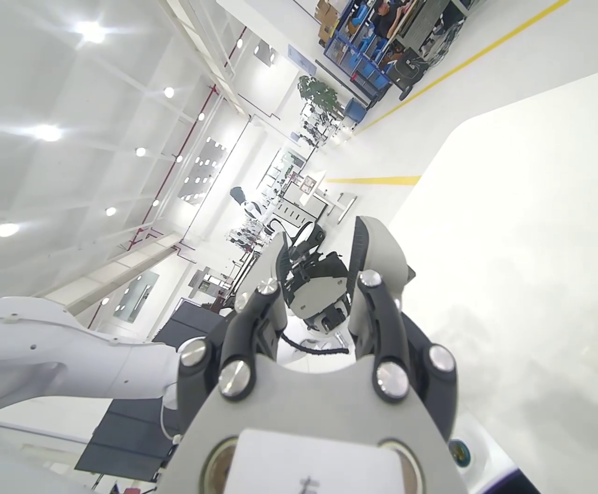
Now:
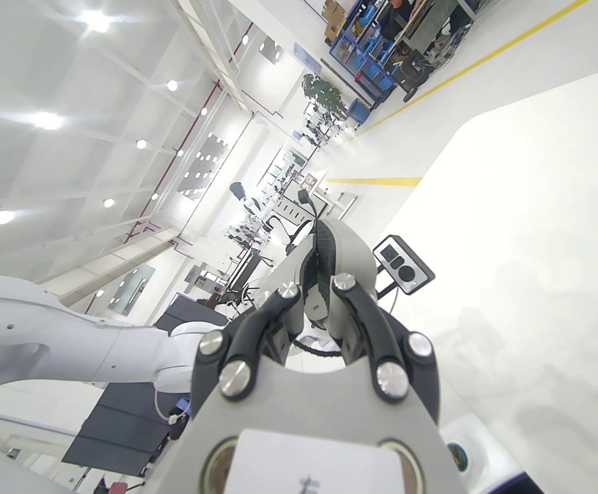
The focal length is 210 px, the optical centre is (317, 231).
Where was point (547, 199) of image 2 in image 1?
[535, 203]
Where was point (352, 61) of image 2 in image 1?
[347, 61]
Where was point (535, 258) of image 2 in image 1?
[524, 261]
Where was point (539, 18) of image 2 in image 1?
[532, 12]
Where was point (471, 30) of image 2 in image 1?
[464, 26]
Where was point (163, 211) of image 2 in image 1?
[165, 217]
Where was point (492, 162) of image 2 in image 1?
[483, 166]
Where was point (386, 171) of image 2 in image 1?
[384, 170]
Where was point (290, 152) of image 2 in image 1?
[288, 154]
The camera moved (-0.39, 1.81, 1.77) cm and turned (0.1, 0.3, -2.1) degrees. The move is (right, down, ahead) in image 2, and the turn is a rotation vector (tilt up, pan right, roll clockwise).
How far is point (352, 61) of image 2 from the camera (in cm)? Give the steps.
Same point in image 1: (347, 61)
Lens distortion: small
With the camera's turn undone = (347, 61) rotated by (-0.1, -0.3, 2.1) degrees = (352, 63)
Parallax in y = 63 - 61 = 2 px, too small to triangulate
Depth by eye ≈ 397.6 cm
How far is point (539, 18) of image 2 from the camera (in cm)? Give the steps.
Same point in image 1: (532, 12)
Lens distortion: too large to triangulate
Depth by eye ≈ 169.5 cm
